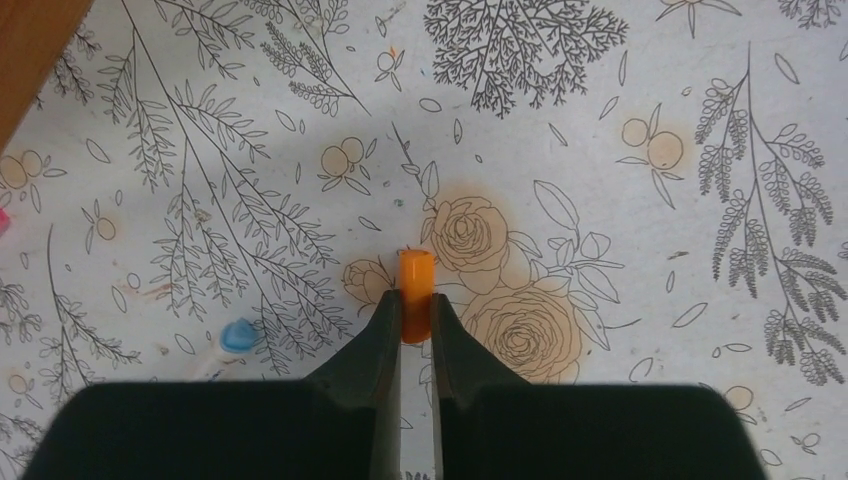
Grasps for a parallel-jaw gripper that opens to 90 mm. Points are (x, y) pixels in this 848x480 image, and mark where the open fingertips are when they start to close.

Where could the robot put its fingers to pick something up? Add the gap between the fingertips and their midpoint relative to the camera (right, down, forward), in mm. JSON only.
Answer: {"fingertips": [[191, 320], [252, 386]], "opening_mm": 35, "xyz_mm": [-79, 43, 166]}

